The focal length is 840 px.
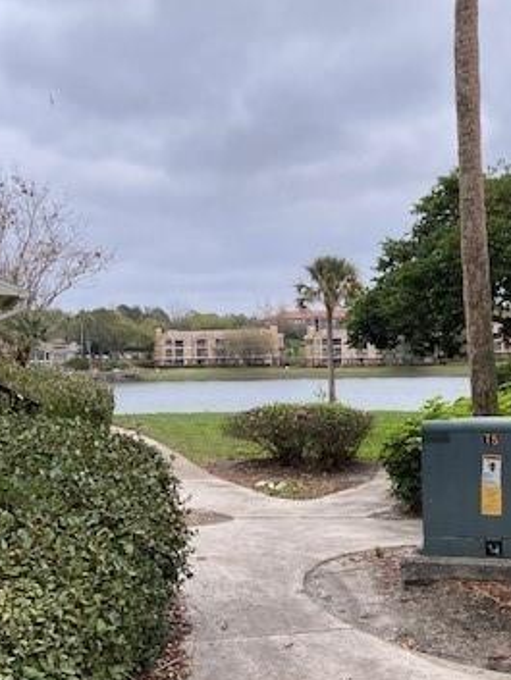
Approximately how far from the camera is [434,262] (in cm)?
1817

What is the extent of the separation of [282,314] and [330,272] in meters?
11.2

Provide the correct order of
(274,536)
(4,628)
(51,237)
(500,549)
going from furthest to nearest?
(51,237) > (274,536) > (500,549) > (4,628)

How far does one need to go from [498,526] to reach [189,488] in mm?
6303

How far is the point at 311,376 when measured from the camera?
28532mm

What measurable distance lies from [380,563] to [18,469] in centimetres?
332

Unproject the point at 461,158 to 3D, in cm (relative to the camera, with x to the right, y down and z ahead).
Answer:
(206, -181, 833)

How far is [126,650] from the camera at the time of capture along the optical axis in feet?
9.84

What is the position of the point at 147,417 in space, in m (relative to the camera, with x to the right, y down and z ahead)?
(-2.93, 2.11, 23.27)

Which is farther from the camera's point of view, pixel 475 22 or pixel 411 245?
pixel 411 245

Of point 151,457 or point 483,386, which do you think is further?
point 483,386

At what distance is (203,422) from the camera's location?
21.1 meters

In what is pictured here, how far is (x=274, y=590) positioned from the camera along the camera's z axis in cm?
564

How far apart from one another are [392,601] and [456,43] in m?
5.74

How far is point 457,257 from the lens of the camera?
17647 millimetres

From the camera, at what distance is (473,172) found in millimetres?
8245

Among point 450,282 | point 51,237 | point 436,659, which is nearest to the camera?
point 436,659

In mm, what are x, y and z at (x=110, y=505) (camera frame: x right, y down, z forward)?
(-603, 696, 3572)

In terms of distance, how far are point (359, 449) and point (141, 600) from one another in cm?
1112

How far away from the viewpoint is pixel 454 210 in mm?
19843

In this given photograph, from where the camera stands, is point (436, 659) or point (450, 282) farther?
point (450, 282)

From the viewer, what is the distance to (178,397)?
26.1 meters

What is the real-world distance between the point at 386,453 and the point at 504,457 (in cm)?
385
